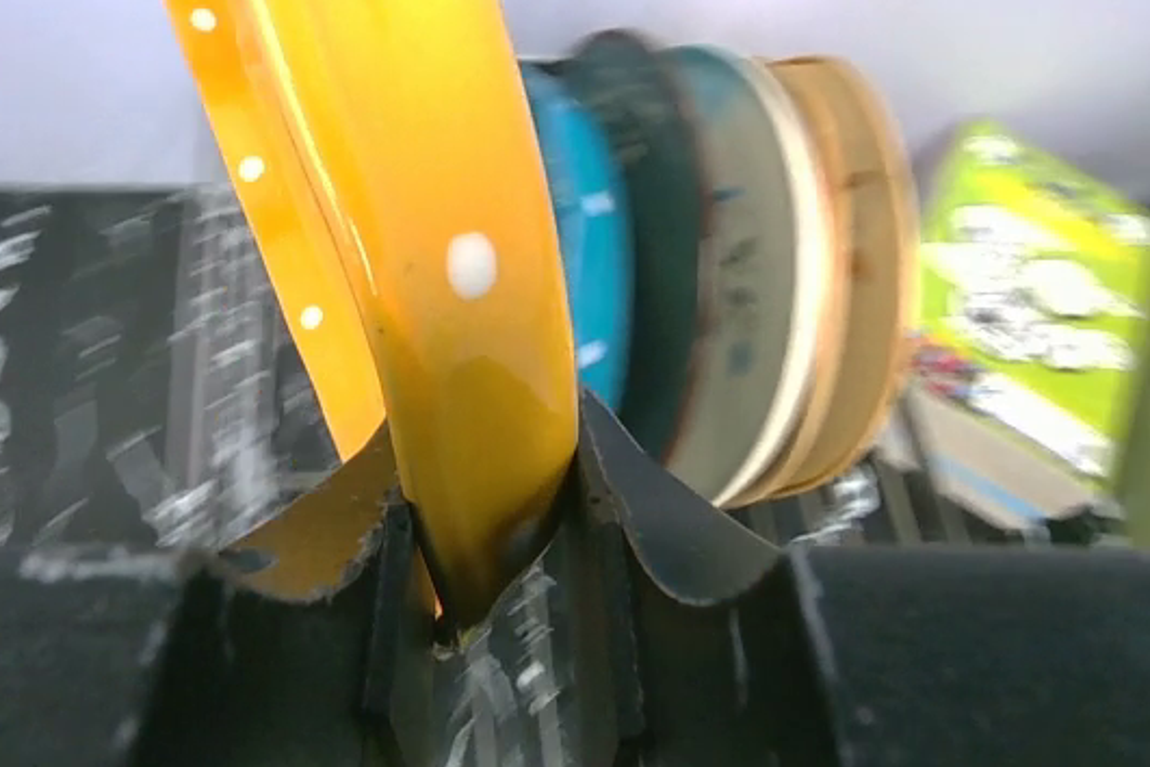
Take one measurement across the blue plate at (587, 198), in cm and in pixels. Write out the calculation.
True size ~ 11.5 cm
Edge pixels: (565, 86), (623, 386)
Size in pixels = sqrt((623 - 565)**2 + (386 - 86)**2) = 306 px
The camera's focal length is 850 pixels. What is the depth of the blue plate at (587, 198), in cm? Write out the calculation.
Distance = focal length * true size / size in pixels = 850 * 11.5 / 306 = 31.9 cm
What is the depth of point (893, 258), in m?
0.300
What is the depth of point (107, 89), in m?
0.425
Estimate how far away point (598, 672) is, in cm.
9.5
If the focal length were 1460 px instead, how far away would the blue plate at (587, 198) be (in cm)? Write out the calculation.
Distance = focal length * true size / size in pixels = 1460 * 11.5 / 306 = 54.9 cm
